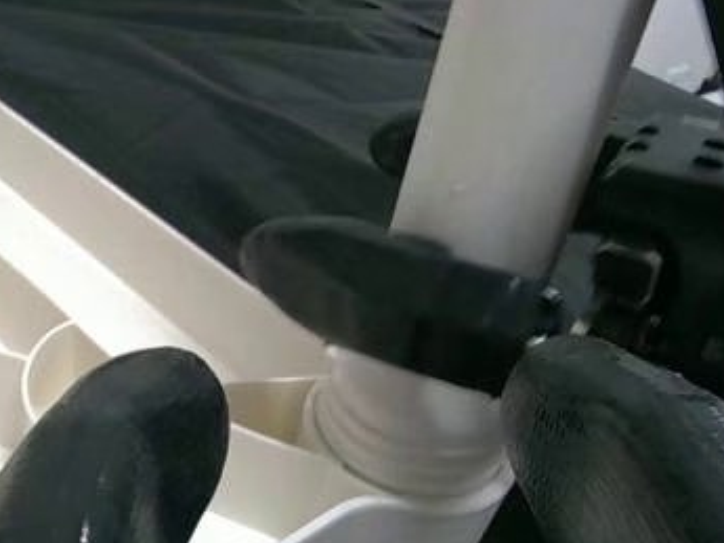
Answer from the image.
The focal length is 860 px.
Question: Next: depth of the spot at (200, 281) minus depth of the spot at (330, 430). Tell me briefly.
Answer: The spot at (200, 281) is 4.7 cm farther back.

